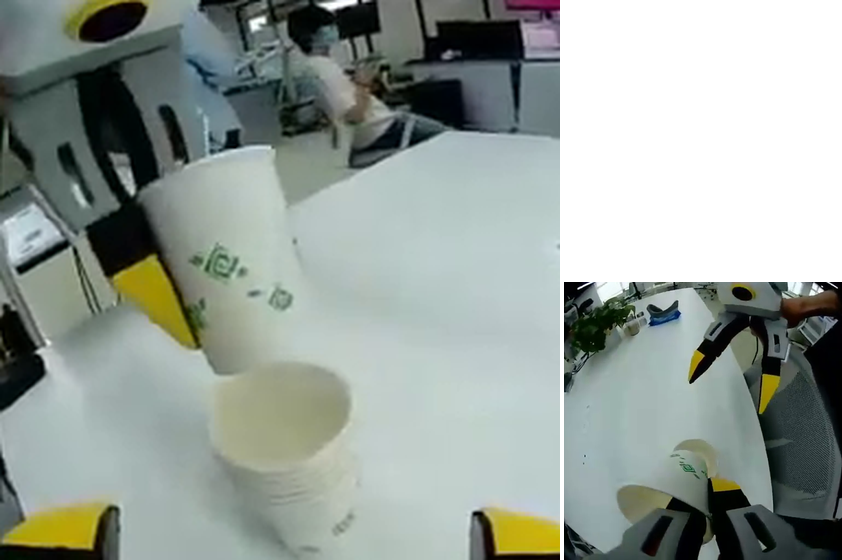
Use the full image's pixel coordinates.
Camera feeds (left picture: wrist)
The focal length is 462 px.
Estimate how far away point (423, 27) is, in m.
4.55
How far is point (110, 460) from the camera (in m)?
0.36
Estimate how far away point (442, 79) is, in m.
3.73
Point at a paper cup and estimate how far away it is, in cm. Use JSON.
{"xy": [228, 263], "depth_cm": 17.7}
